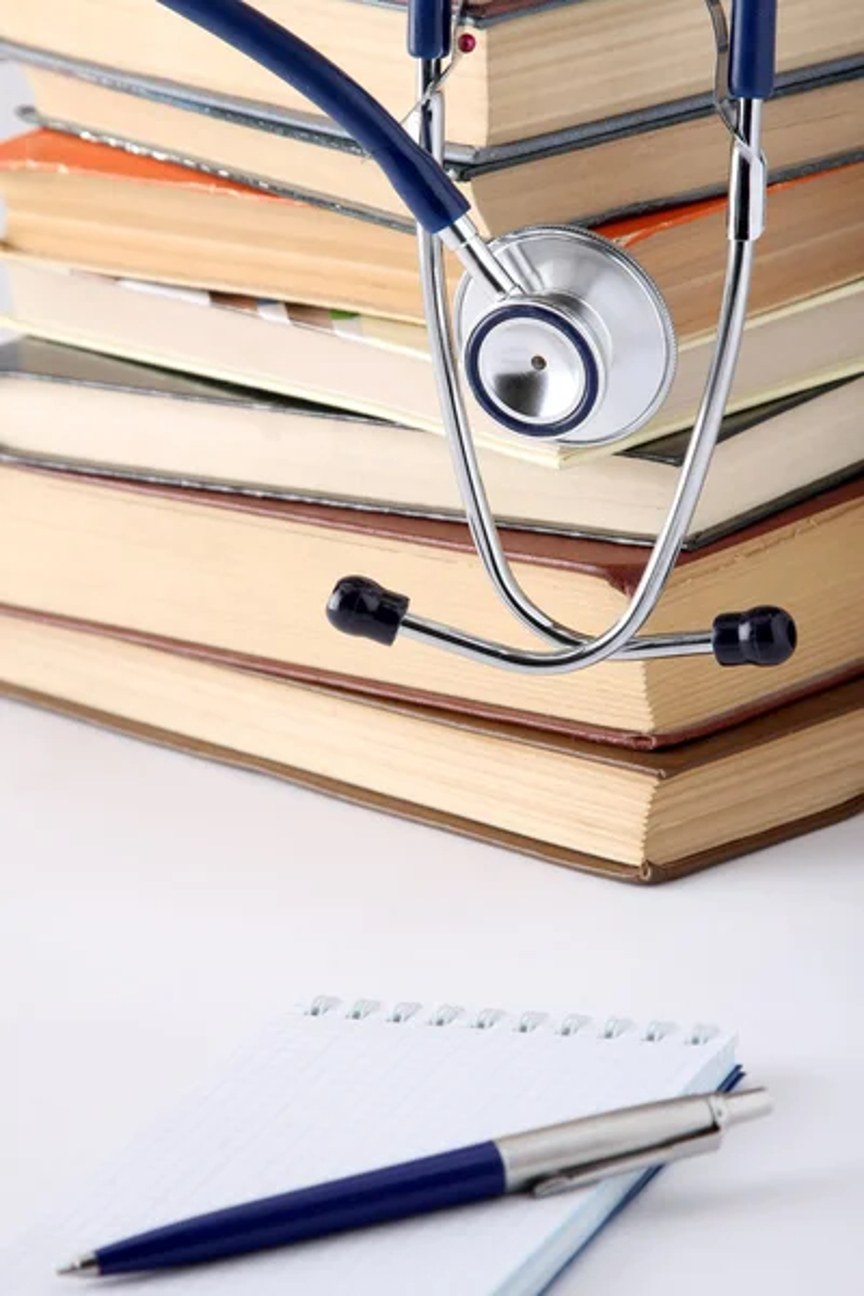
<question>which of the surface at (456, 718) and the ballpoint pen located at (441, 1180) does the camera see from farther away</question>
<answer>The surface at (456, 718)</answer>
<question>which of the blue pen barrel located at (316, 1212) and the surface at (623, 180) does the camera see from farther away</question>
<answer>The surface at (623, 180)</answer>
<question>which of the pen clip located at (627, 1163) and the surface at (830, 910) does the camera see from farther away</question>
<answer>The surface at (830, 910)</answer>
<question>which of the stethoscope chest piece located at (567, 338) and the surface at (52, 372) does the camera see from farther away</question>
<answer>The surface at (52, 372)</answer>
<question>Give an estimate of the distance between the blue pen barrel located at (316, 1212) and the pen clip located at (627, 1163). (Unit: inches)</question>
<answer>2.2 inches</answer>
